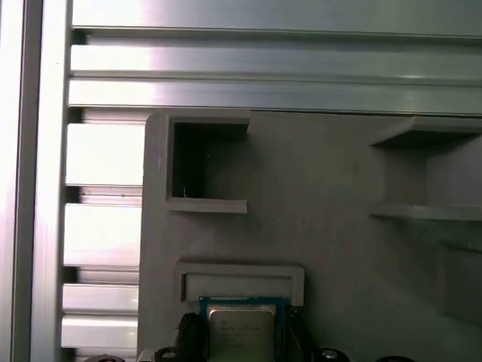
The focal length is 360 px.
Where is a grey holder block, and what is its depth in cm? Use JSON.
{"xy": [442, 161], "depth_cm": 15.5}
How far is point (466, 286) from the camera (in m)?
0.152
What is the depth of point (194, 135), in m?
0.156
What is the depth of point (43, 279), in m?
0.176
